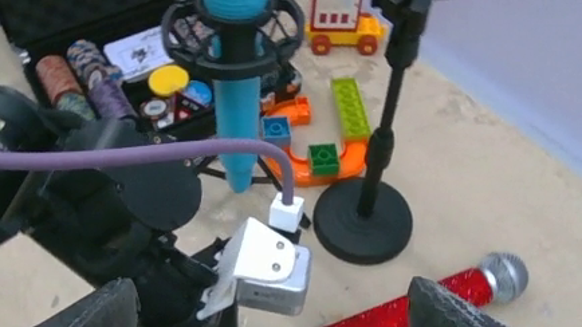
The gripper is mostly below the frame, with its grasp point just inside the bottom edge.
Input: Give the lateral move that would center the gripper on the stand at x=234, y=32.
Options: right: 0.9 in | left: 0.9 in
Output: left: 0.9 in
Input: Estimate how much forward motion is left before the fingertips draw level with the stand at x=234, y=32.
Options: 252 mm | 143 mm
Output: 252 mm
